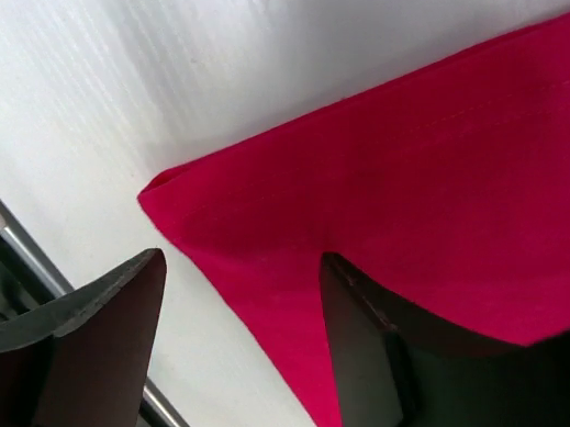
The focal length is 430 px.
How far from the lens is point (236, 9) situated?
0.12 metres

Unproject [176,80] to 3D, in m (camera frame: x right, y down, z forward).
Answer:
(-0.035, -0.042, 0.134)

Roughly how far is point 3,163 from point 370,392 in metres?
0.18

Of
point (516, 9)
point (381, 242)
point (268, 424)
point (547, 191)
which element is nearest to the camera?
point (516, 9)

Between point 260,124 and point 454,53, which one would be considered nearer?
point 454,53

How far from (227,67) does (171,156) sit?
0.137 feet

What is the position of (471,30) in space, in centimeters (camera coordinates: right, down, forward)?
(4.4, -4.3, 10.3)

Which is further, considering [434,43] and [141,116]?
[141,116]

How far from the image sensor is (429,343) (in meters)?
0.07

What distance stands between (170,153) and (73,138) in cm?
4.4

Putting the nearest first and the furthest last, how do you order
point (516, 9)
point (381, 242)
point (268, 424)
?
point (516, 9)
point (381, 242)
point (268, 424)

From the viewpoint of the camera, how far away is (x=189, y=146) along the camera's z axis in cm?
14.7

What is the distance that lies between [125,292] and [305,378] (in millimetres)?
125

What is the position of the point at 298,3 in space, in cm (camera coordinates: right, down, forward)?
(0.3, -5.4, 11.1)

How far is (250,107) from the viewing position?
131 millimetres

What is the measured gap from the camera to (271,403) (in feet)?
0.76

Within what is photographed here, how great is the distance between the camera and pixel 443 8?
0.336 feet

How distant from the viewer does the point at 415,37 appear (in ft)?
0.35

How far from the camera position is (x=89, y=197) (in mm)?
178

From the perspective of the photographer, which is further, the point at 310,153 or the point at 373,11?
the point at 310,153

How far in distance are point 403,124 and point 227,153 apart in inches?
2.20

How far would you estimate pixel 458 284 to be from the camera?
0.15m
